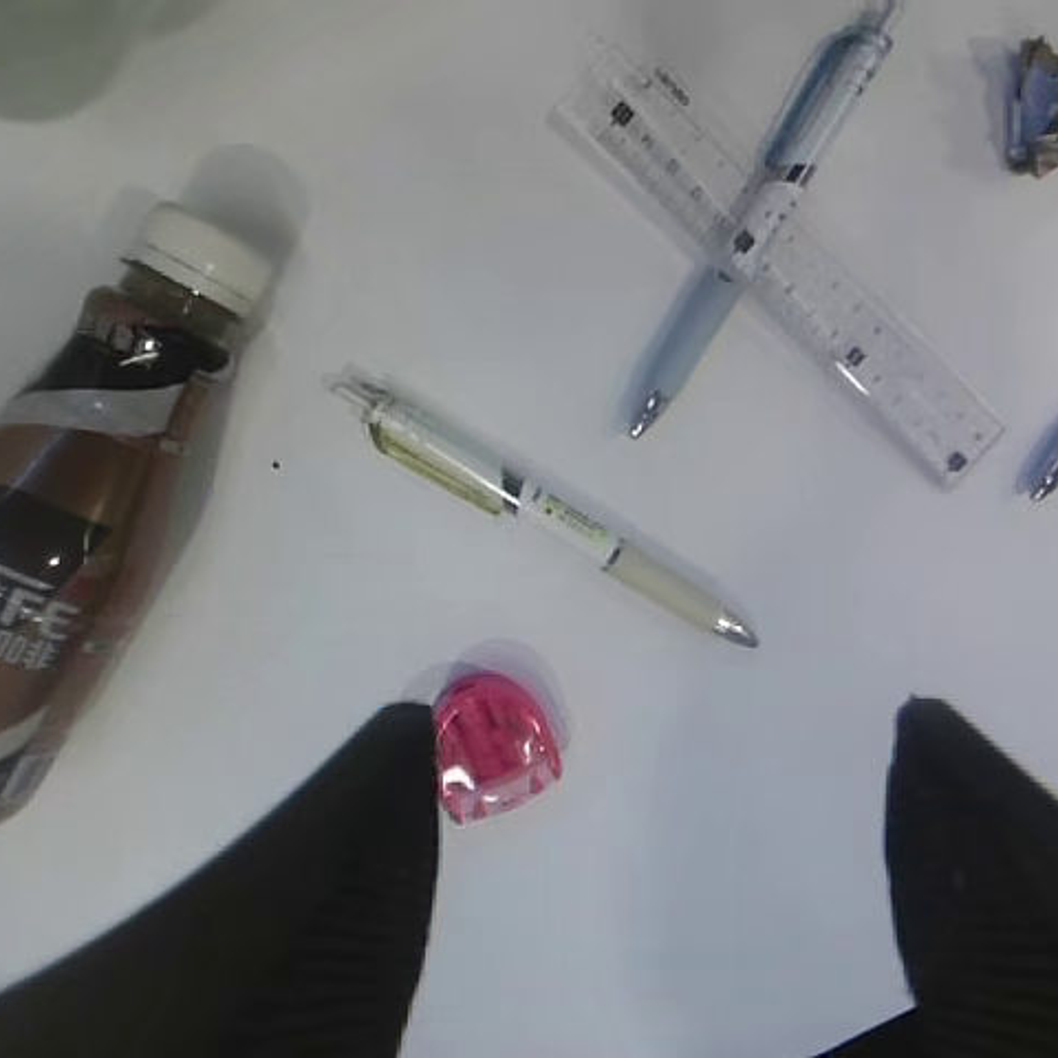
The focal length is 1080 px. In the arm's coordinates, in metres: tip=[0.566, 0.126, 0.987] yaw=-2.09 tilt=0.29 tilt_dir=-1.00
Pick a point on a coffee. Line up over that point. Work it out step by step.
Coffee: pixel (69, 574)
Going straight down, the gripper lands at: (561, 519)
Gap right in the picture ≈ -0.121 m
Gap up in the picture ≈ -0.007 m
Picture right, in the arm's axes = (cos(yaw), sin(yaw)) = (cos(-2.09), sin(-2.09)) = (-0.496, -0.868)
Picture up, in the arm's axes = (-sin(yaw), cos(yaw)) = (0.868, -0.496)
Move = gap right × picture right + gap up × picture up = -0.121 × (-0.496, -0.868) + (-0.007) × (0.868, -0.496) = (0.054, 0.108) m
Goal = tip + move = (0.566, 0.126) + (0.054, 0.108) = (0.620, 0.234) m
Length of the move = √(0.054² + 0.108²) = 0.121 m
Lined up to begin with (within 0.02 m)? 0.121 ≥ 0.02, so no
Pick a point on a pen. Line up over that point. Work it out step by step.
Pen: pixel (543, 508)
Going straight down, the gripper lands at: (561, 519)
Gap right in the picture ≈ -0.005 m
Gap up in the picture ≈ 0.003 m
Picture right, in the arm's axes = (cos(yaw), sin(yaw)) = (cos(-2.09), sin(-2.09)) = (-0.496, -0.868)
Picture up, in the arm's axes = (-sin(yaw), cos(yaw)) = (0.868, -0.496)
Move = gap right × picture right + gap up × picture up = -0.005 × (-0.496, -0.868) + 0.003 × (0.868, -0.496) = (0.005, 0.003) m
Goal = tip + move = (0.566, 0.126) + (0.005, 0.003) = (0.571, 0.129) m
Length of the move = √(0.005² + 0.003²) = 0.006 m
Lined up to begin with (within 0.02 m)? 0.006 < 0.02, so yes
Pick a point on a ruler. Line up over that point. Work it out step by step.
Ruler: pixel (785, 265)
Going straight down, the gripper lands at: (561, 519)
Gap right in the picture ≈ 0.067 m
Gap up in the picture ≈ 0.076 m
Picture right, in the arm's axes = (cos(yaw), sin(yaw)) = (cos(-2.09), sin(-2.09)) = (-0.496, -0.868)
Picture up, in the arm's axes = (-sin(yaw), cos(yaw)) = (0.868, -0.496)
Move = gap right × picture right + gap up × picture up = 0.067 × (-0.496, -0.868) + 0.076 × (0.868, -0.496) = (0.033, -0.096) m
Goal = tip + move = (0.566, 0.126) + (0.033, -0.096) = (0.599, 0.030) m
Length of the move = √(0.033² + (-0.096)²) = 0.102 m
Lined up to begin with (within 0.02 m)? 0.102 ≥ 0.02, so no
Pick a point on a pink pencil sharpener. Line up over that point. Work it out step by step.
Pink pencil sharpener: pixel (494, 746)
Going straight down, the gripper lands at: (561, 519)
Gap right in the picture ≈ -0.020 m
Gap up in the picture ≈ -0.066 m
Picture right, in the arm's axes = (cos(yaw), sin(yaw)) = (cos(-2.09), sin(-2.09)) = (-0.496, -0.868)
Picture up, in the arm's axes = (-sin(yaw), cos(yaw)) = (0.868, -0.496)
Move = gap right × picture right + gap up × picture up = -0.020 × (-0.496, -0.868) + (-0.066) × (0.868, -0.496) = (-0.047, 0.050) m
Goal = tip + move = (0.566, 0.126) + (-0.047, 0.050) = (0.519, 0.176) m
Length of the move = √((-0.047)² + 0.050²) = 0.069 m
Lined up to begin with (within 0.02 m)? 0.069 ≥ 0.02, so no
